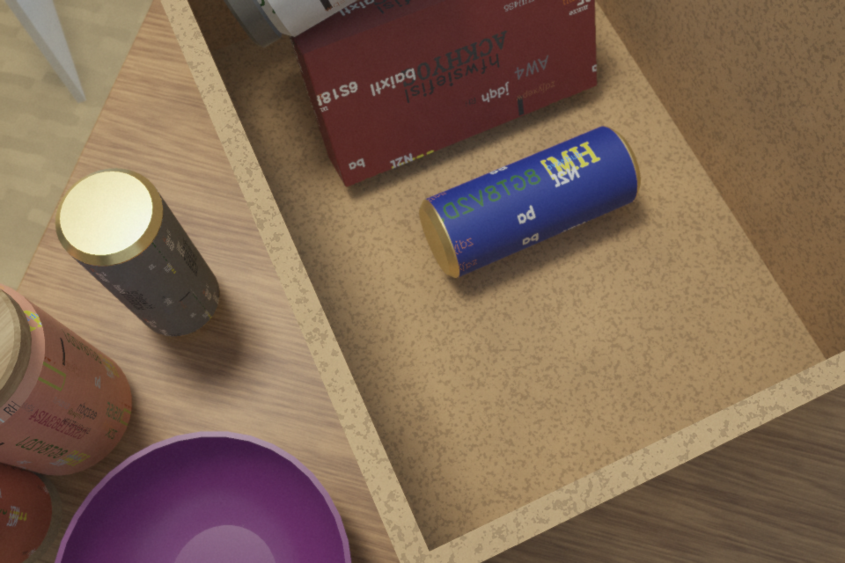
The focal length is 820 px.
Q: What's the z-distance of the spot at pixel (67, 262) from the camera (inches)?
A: 21.2 in.
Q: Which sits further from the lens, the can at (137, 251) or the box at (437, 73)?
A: The box.
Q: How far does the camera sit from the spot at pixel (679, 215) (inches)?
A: 21.7 in.
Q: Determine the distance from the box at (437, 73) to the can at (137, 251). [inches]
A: 8.5 in.
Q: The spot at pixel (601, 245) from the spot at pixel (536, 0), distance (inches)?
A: 6.3 in.
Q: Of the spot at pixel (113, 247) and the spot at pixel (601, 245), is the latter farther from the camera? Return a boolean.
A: True
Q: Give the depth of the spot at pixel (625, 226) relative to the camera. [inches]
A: 21.5 in.
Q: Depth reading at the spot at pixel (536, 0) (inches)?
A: 19.8 in.
